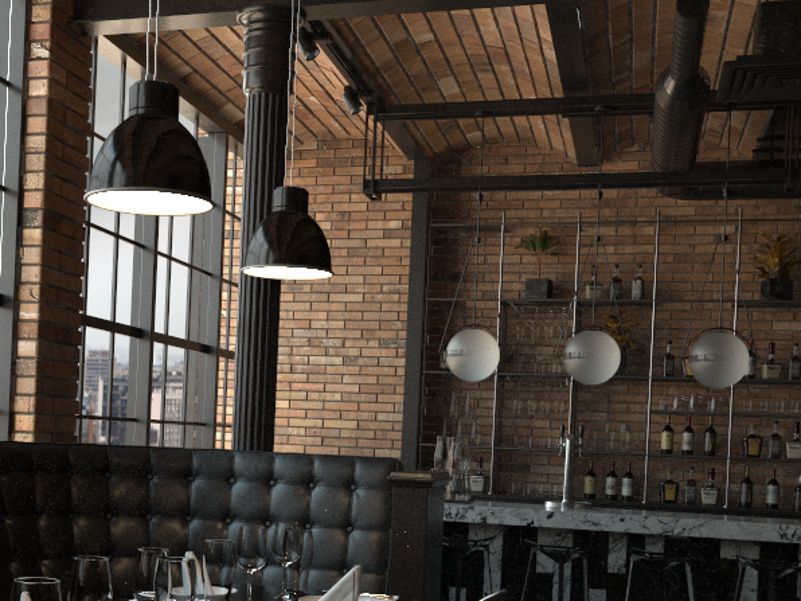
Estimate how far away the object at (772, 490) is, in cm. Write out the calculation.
Endpoints: (772, 470), (772, 509)
True size ≈ 28.4 cm
Apparent size = 509 - 470 = 39 px
Focal length ≈ 1190 px
Distance from the camera = focal length · true size / apparent size = 1190 · 28.4 / 39 = 866.6 cm
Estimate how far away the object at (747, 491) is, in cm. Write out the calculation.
Endpoints: (746, 469), (744, 508)
True size ≈ 29.0 cm
Apparent size = √((746 - 744)² + (508 - 469)²) = 39 px
Distance from the camera = focal length · true size / apparent size = 1190 · 29.0 / 39 = 884.9 cm
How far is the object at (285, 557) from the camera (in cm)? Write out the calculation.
Endpoints: (289, 523), (283, 600)
True size ≈ 26.0 cm
Apparent size = √((289 - 283)² + (600 - 523)²) = 77 px
Distance from the camera = focal length · true size / apparent size = 1190 · 26.0 / 77 = 401.8 cm
